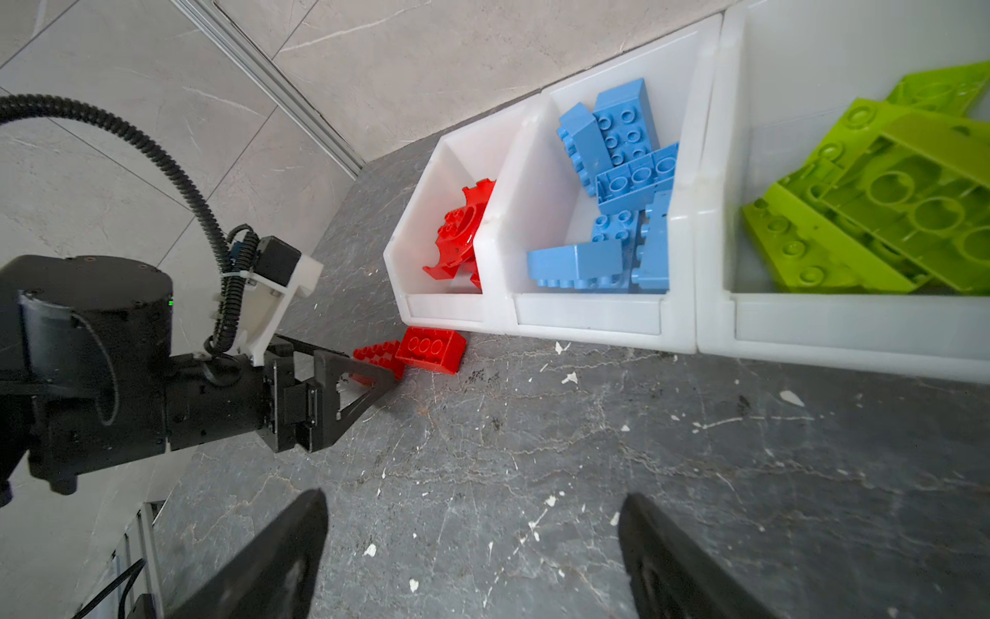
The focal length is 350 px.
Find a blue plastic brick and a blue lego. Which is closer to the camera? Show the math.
Blue plastic brick: at (624, 114), depth ≈ 24.2 cm
Blue lego: at (582, 265), depth ≈ 20.1 cm
Compare the depths: 20.1 < 24.2
Closer to the camera: blue lego
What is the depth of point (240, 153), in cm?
66.9
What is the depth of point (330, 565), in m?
0.28
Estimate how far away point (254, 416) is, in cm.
25.5
